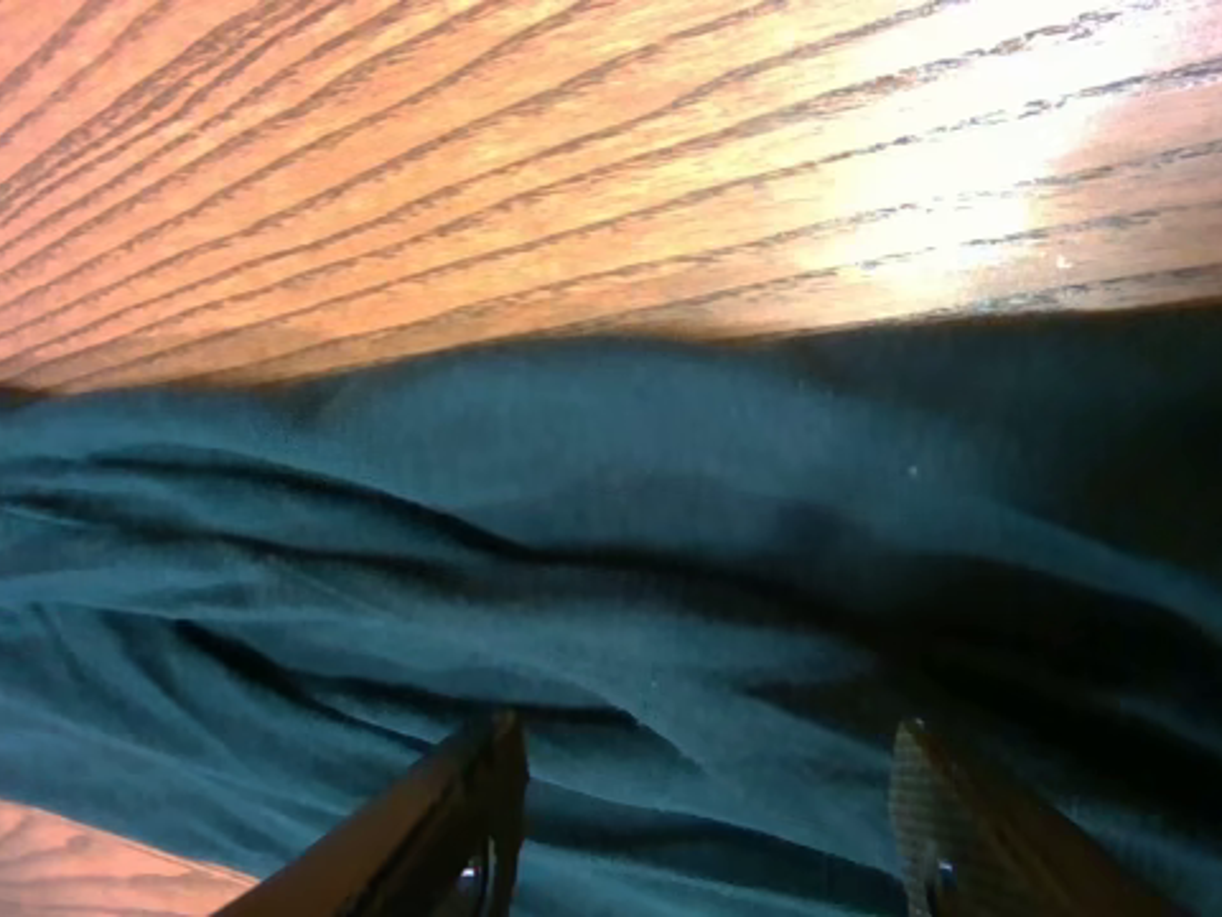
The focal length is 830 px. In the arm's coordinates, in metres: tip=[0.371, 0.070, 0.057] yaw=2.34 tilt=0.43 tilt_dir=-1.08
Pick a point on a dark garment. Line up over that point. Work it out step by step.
Dark garment: at (1129, 538)
Going straight down, the gripper lands at: (848, 551)
Error right in the image: about 0.044 m
Error up in the image: about 0.013 m
Image right, in the arm's axes = (cos(yaw), sin(yaw)) = (cos(2.34), sin(2.34)) = (-0.696, 0.718)
Image up, in the arm's axes = (-sin(yaw), cos(yaw)) = (-0.718, -0.696)
Move = error right * image right + error up * image up = 0.044 * (-0.696, 0.718) + 0.013 * (-0.718, -0.696) = (-0.040, 0.023) m
Target = tip + move = (0.371, 0.070) + (-0.040, 0.023) = (0.331, 0.093) m
Length of the move = sqrt((-0.040)^2 + 0.023^2) = 0.046 m
Lined up before the move (within 0.02 m)? 0.046 >= 0.02, so no
